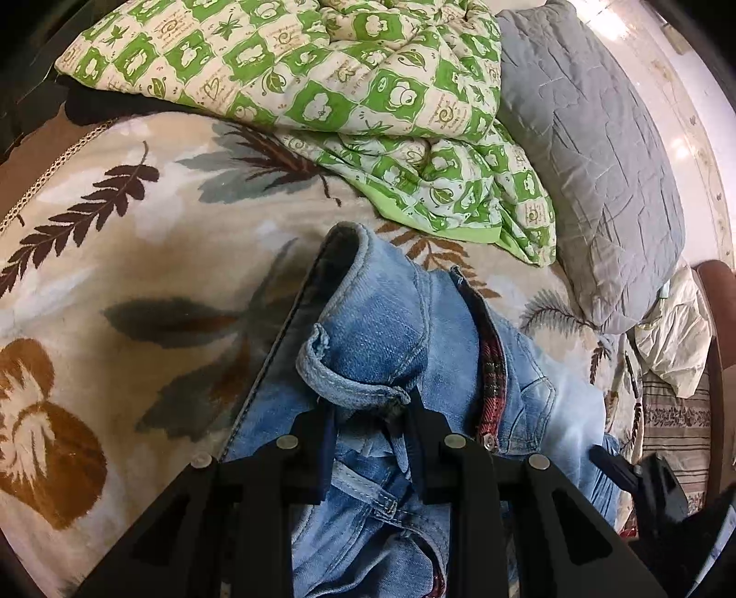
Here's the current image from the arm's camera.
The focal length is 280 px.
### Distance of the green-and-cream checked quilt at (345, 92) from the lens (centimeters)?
Somewhere near 16.2 cm.

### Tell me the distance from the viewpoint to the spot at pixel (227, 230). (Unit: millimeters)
166 mm, roughly.

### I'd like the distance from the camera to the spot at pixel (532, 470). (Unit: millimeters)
Approximately 60 mm.

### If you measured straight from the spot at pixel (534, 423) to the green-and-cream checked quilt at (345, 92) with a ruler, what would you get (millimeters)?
Around 280 mm.

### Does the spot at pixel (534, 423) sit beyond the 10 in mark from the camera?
No

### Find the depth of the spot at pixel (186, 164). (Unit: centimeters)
Looks like 16.5 cm.

